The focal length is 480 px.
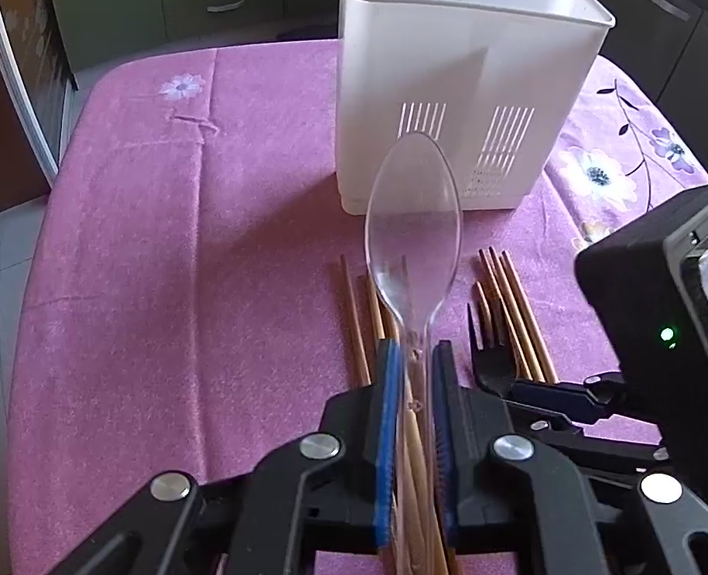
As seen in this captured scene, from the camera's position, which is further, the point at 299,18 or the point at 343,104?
the point at 299,18

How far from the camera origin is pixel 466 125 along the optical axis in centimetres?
25.2

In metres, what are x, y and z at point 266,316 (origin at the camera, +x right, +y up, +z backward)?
(-0.051, -0.017, -0.276)

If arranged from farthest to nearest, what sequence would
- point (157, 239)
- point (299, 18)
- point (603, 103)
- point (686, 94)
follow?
point (299, 18)
point (686, 94)
point (603, 103)
point (157, 239)

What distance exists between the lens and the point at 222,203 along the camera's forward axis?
0.319m

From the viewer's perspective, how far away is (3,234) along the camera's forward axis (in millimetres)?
1151

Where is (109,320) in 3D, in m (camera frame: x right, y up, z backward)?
(-0.152, -0.023, -0.267)

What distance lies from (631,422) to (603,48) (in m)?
0.969

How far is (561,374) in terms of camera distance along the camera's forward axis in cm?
26.3

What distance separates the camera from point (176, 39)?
1.556m

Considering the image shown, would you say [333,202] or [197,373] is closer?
[197,373]

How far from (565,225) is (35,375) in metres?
0.376

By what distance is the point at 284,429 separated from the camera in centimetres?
24.1

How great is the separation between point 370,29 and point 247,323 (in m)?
0.172

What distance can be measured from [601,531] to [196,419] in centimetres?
21.8

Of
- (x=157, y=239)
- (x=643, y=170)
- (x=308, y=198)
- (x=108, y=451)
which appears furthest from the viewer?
(x=643, y=170)

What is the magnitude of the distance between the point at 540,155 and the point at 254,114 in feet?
0.759

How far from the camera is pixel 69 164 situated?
33.4 centimetres

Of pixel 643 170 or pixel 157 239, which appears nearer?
pixel 157 239

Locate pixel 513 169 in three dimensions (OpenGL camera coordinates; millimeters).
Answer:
(103, 76, -289)

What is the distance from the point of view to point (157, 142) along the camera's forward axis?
1.148ft

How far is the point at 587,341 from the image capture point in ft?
0.901

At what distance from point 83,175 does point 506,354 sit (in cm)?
33.5
